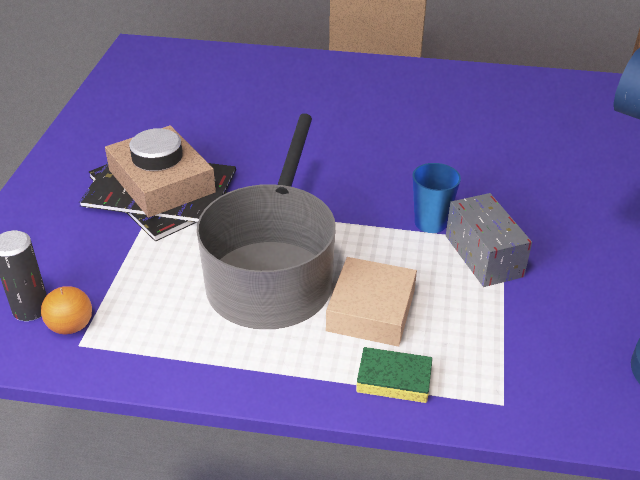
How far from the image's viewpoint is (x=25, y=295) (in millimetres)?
1138

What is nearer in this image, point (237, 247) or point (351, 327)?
point (351, 327)

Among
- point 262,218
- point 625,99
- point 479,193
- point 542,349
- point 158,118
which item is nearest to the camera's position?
point 625,99

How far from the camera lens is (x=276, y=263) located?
1269 mm

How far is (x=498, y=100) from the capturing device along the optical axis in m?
1.67

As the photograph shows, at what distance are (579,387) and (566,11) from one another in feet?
10.97

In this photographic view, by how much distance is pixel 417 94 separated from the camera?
5.520 feet

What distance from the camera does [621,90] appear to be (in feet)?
3.49

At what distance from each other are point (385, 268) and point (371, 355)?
0.16 m

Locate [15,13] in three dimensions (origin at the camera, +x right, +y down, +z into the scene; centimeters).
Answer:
(-148.9, -110.8, 395.1)

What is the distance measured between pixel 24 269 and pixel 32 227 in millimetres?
244

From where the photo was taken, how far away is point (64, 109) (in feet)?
5.33

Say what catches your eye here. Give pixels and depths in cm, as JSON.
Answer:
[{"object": "box", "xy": [488, 239], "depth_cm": 121.1}, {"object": "pot", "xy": [266, 244], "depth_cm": 130.3}]

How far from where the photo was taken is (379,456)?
2022mm

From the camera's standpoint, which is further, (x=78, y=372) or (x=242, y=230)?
(x=242, y=230)

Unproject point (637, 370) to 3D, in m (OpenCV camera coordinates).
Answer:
(0.429, 0.176, 1.091)

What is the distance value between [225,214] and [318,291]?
0.646 ft

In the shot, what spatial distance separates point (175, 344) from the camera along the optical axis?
114.2 centimetres
